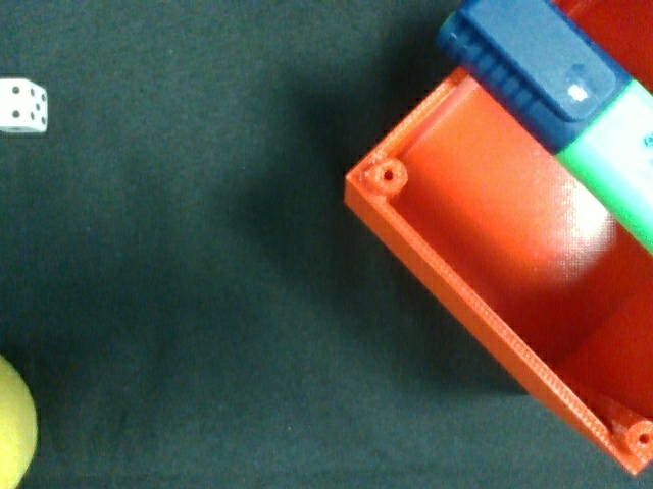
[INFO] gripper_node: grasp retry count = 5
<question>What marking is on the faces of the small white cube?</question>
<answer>Black dots</answer>
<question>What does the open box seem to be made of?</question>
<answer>It seems to be made of plastic.</answer>
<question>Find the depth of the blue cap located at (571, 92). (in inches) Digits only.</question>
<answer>5.3</answer>
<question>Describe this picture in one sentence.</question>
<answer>An open red box with a highlighter resting across it sits on a dark surface, with a white die and part of a round yellow object at the left edge.</answer>
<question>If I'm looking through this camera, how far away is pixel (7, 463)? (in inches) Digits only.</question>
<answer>7.6</answer>
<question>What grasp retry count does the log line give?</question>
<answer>The log line gives a grasp retry count of 5.</answer>
